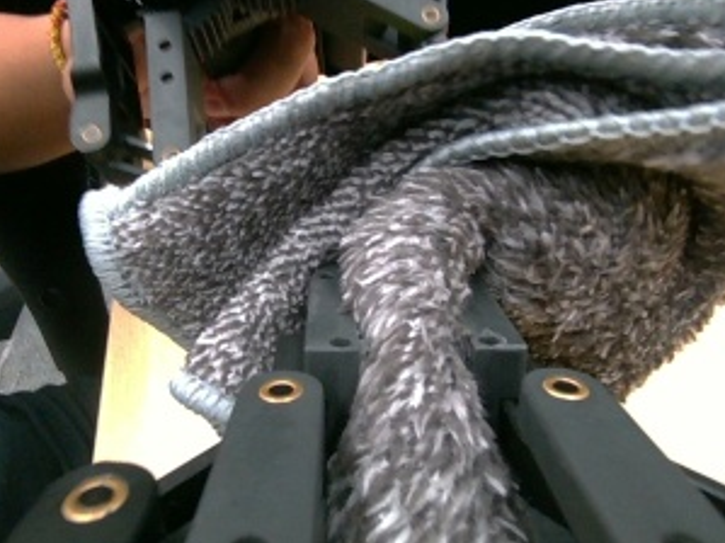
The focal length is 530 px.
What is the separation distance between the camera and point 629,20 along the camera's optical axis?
88 millimetres

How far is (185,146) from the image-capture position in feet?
0.42

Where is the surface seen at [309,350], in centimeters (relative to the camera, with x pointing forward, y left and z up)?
(7.3, 0.7, -1.1)

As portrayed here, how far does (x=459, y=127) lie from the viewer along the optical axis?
8.9 centimetres

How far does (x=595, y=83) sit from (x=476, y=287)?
0.04 meters

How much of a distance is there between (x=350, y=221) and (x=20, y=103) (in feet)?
0.82

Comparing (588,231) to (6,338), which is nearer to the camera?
(588,231)

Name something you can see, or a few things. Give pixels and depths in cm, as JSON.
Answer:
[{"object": "grey microfibre cloth", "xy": [563, 173], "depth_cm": 9.0}]

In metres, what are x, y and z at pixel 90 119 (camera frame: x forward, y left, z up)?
(0.128, 0.068, 0.038)

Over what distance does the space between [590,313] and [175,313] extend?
0.07 metres

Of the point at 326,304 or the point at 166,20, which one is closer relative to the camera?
the point at 326,304

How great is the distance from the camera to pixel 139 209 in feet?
0.28

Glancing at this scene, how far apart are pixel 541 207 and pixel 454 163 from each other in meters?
0.02

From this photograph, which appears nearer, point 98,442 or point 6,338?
point 98,442

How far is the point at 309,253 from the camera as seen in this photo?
92 mm

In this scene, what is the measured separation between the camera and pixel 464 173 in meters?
0.09

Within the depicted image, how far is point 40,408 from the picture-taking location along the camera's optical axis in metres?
0.30

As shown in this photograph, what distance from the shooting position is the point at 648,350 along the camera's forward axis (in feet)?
0.34
